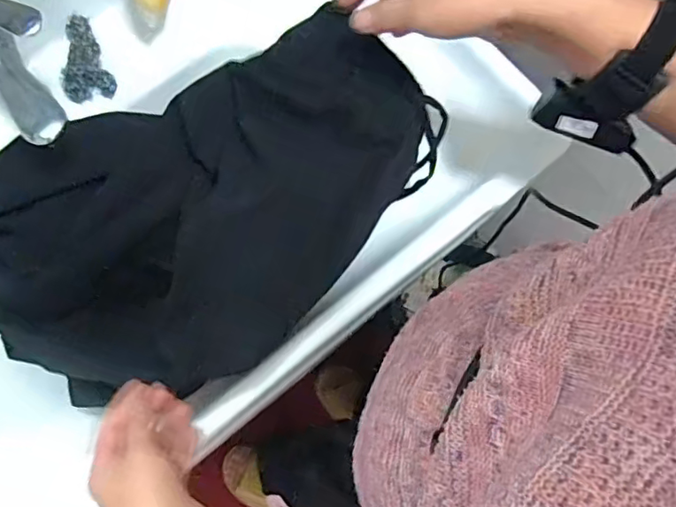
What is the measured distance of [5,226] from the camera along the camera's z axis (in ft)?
1.668

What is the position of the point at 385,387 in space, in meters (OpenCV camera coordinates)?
(0.033, 0.096, 0.401)

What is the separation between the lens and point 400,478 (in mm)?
355

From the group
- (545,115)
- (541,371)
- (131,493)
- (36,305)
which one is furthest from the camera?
(36,305)

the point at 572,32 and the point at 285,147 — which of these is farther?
the point at 285,147

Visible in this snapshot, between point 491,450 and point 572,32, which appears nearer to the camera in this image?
point 491,450

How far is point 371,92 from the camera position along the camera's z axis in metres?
0.497

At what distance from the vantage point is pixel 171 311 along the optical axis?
508 millimetres

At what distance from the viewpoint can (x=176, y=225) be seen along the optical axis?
540 mm

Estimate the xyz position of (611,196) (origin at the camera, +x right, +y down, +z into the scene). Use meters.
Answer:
(0.262, -0.054, 0.573)

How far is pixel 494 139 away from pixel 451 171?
0.052 meters

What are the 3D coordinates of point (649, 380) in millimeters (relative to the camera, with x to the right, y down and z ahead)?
(112, 47, 213)

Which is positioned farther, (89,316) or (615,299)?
(89,316)

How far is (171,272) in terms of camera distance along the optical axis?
0.519 metres

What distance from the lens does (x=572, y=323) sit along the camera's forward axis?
253mm

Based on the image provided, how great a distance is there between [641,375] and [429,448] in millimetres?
163

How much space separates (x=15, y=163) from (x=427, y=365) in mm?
452

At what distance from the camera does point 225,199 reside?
0.538 m

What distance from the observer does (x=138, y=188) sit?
1.813 feet

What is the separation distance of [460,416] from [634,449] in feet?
0.319

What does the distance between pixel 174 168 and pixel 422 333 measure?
12.32 inches

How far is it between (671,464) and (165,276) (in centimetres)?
43.0

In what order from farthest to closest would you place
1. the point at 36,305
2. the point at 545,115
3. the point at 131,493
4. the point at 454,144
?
1. the point at 454,144
2. the point at 36,305
3. the point at 545,115
4. the point at 131,493
